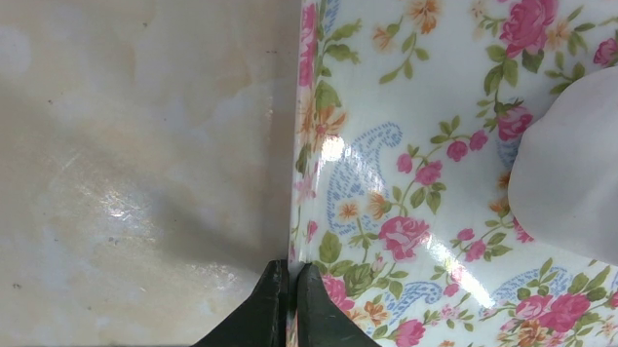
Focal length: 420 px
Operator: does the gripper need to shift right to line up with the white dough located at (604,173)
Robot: Yes
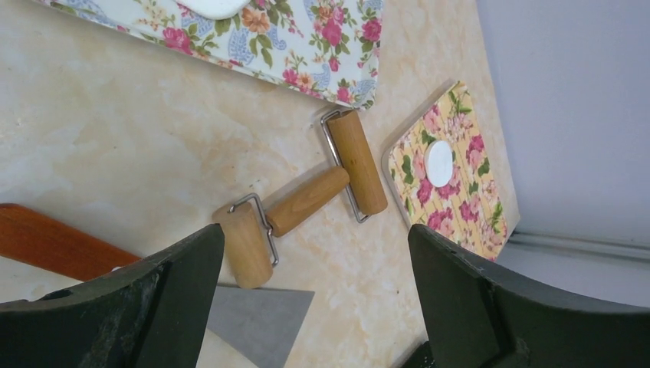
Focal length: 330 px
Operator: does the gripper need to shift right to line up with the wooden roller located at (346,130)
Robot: Yes
